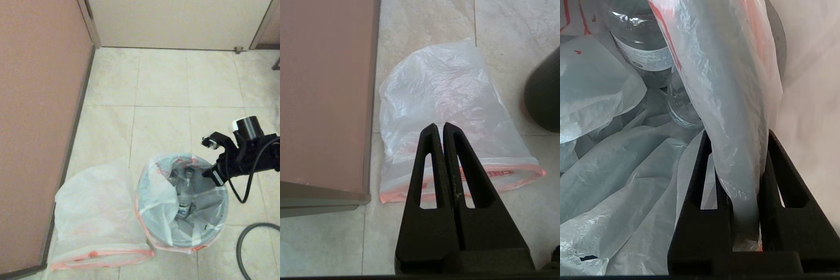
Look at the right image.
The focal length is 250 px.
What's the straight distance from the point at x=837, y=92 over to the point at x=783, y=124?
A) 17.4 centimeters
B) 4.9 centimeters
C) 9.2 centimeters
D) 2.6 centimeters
C
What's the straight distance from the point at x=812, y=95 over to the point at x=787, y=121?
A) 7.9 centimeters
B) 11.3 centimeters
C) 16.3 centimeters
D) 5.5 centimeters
D
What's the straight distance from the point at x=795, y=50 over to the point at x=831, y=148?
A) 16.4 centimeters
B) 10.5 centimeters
A
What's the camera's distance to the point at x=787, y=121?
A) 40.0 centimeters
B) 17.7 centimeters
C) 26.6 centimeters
A
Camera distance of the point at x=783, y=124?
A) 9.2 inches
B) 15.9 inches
B
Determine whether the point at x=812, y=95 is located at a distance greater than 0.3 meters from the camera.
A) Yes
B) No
A
